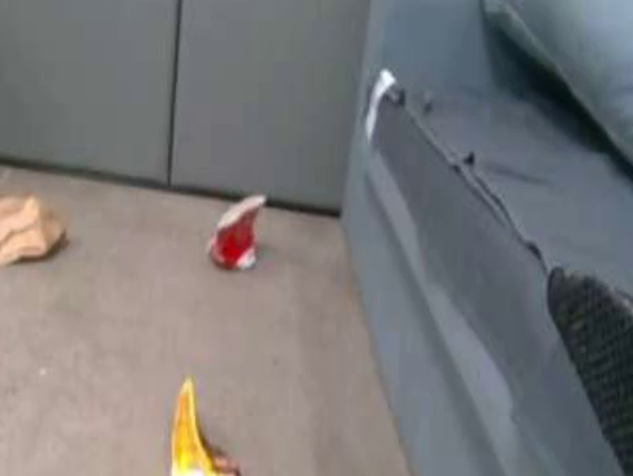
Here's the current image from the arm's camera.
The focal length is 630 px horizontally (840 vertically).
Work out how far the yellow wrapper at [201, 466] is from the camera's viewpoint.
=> approximately 0.699 m
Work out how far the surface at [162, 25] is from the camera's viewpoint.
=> approximately 1.400 m
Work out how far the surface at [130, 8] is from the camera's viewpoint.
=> approximately 1.381 m
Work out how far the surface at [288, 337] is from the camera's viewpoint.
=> approximately 1.036 m
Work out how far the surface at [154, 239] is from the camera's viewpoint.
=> approximately 1.217 m
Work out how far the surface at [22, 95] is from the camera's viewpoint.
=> approximately 1.416 m
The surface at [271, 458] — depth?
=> approximately 0.782 m
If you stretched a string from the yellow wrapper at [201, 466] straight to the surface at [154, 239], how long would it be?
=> approximately 0.584 m
